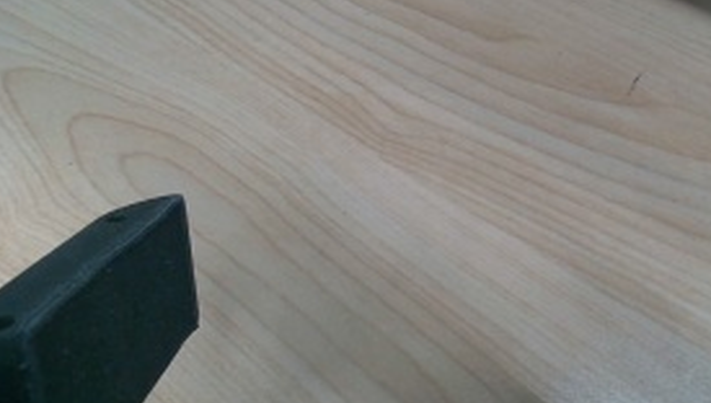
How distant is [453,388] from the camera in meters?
0.156

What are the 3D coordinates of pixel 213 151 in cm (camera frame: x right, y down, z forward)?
(-4.9, -1.8, 20.3)

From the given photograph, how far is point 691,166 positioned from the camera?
0.207 metres

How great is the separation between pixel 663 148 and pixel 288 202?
0.148 meters

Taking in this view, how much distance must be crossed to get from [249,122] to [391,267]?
0.078m

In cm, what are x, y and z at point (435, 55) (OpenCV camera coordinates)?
(3.5, -6.3, 23.9)

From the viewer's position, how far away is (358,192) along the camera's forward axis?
194 mm

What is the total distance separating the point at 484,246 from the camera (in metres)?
0.183

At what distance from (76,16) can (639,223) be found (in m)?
0.238

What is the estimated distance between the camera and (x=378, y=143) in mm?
208

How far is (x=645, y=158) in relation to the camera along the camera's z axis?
20.9 centimetres

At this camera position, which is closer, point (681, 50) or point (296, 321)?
point (296, 321)

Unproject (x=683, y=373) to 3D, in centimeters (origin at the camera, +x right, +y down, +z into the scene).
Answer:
(9.7, 5.1, 15.9)

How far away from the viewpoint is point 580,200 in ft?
0.642

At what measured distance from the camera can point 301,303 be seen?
0.169 meters

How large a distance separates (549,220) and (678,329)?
52 millimetres

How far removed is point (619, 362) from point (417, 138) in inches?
4.04

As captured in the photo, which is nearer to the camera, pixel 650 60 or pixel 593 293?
pixel 593 293

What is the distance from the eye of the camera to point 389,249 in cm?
18.1

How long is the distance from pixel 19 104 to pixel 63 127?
0.021m
